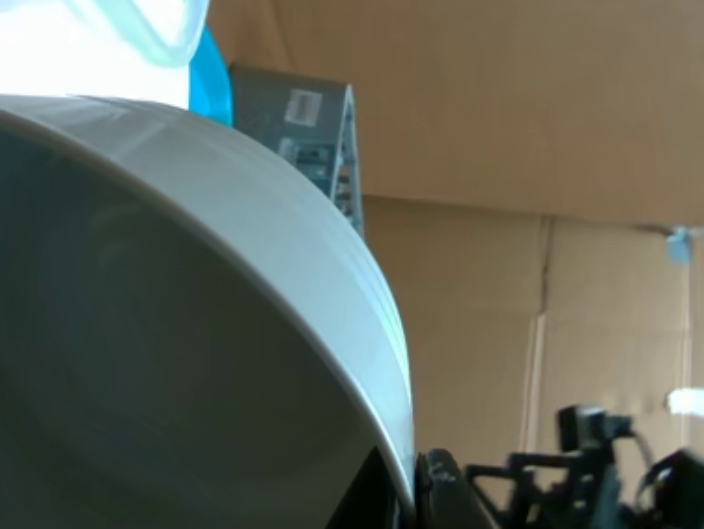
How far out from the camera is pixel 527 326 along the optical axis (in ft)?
3.882

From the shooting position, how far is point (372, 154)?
99.1 cm

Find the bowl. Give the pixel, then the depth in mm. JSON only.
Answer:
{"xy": [94, 333], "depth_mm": 136}

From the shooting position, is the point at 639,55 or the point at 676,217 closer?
the point at 639,55

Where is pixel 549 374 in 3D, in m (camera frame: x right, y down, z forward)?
(0.391, 0.217, 1.164)

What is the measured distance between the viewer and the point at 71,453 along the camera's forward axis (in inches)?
5.52

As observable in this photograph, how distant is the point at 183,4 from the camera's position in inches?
6.54

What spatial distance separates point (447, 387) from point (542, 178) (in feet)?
1.432

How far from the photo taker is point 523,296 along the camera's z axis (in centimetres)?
119.6

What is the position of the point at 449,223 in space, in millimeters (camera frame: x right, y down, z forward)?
(200, -84, 1225)

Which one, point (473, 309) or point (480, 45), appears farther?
point (473, 309)

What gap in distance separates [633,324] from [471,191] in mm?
458

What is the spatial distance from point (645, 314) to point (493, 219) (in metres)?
0.371

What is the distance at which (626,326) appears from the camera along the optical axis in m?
1.193

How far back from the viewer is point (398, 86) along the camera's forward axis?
0.781 metres

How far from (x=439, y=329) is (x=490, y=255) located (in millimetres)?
186

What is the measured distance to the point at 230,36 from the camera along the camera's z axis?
0.518m

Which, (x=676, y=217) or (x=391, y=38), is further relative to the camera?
(x=676, y=217)
